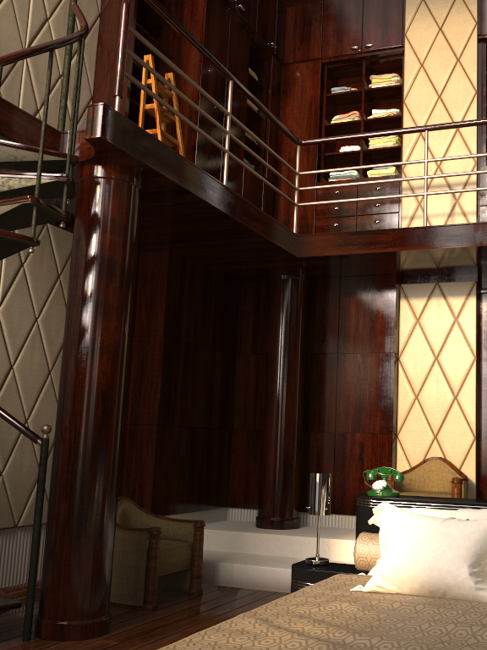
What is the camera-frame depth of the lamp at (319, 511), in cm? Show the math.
Edge pixels: (319, 473), (317, 566)
Real size across the view ≈ 41.2 cm
Size in the image = √((319 − 317)² + (566 − 473)²) = 93 px
Focal length ≈ 750 px
Depth = focal length × real size / size in the image = 750 × 41.2 / 93 = 332.3 cm
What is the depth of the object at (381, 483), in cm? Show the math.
Edge pixels: (363, 480), (403, 480)
Real size across the view ≈ 18.5 cm
Size in the image = 403 − 363 = 40 px
Depth = focal length × real size / size in the image = 750 × 18.5 / 40 = 346.9 cm
